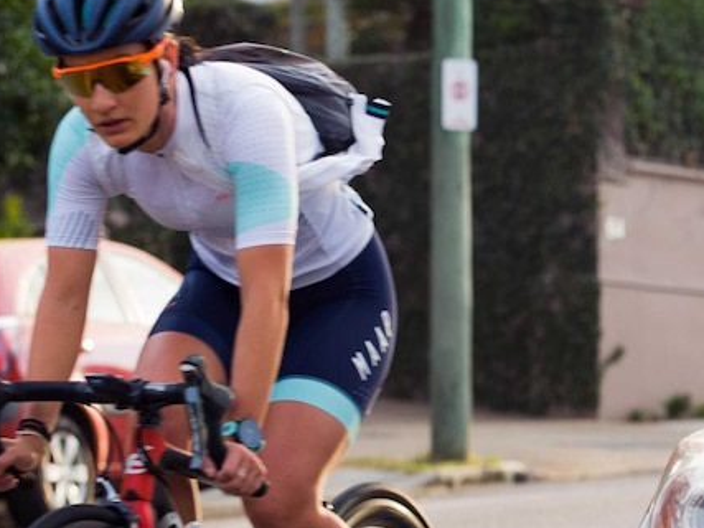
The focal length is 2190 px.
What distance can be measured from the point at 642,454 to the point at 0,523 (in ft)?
21.2

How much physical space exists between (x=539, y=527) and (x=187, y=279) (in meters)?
7.48

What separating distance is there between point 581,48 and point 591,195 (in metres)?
1.51

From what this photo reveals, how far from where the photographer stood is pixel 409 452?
681 inches

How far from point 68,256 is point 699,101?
1981cm

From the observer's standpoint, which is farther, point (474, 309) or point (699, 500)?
point (474, 309)

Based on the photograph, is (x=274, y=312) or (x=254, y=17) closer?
(x=274, y=312)

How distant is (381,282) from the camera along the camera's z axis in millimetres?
4544

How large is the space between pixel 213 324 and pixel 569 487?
10815 mm

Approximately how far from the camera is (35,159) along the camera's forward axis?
21659mm

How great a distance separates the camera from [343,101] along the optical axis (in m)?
4.45

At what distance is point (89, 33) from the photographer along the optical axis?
12.5ft

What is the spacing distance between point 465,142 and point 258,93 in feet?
38.7

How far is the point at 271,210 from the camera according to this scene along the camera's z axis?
13.1ft

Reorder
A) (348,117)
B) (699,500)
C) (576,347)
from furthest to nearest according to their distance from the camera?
(576,347) → (348,117) → (699,500)

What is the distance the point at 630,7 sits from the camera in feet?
73.8

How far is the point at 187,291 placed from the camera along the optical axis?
452cm

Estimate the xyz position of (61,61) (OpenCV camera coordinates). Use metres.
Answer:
(-0.51, -0.36, 3.88)

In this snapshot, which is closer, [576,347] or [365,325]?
[365,325]

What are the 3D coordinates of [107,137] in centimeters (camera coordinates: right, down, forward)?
(-44, -23, 394)

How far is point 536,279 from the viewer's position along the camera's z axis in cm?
2285

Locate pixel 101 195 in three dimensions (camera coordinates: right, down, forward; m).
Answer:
(-0.49, -0.13, 4.24)

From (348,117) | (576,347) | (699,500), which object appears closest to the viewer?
(699,500)
